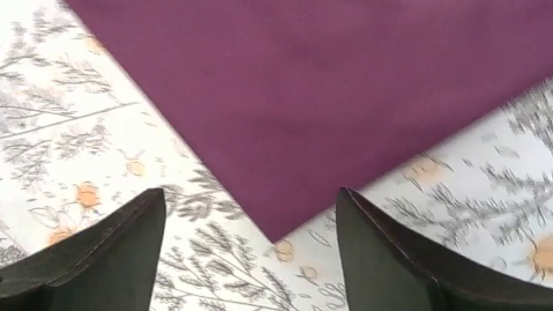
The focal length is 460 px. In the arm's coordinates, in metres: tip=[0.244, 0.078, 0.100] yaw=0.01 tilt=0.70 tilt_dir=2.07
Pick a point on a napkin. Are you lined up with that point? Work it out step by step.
Napkin: pixel (318, 14)
Spot straight below the gripper: (308, 141)
Gap right in the picture ~ 0.002 m
Gap up in the picture ~ 0.058 m
Picture right, in the arm's axes = (cos(yaw), sin(yaw)) = (cos(0.01), sin(0.01)) = (1.000, 0.010)
Picture up, in the arm's axes = (-sin(yaw), cos(yaw)) = (-0.010, 1.000)
Move = gap right * picture right + gap up * picture up = 0.002 * (1.000, 0.010) + 0.058 * (-0.010, 1.000) = (0.001, 0.058) m
Target = tip + move = (0.244, 0.078) + (0.001, 0.058) = (0.245, 0.136) m
Length of the move = sqrt(0.001**2 + 0.058**2) = 0.058 m
Lined up (within 0.02 m)? 0.058 >= 0.02, so no
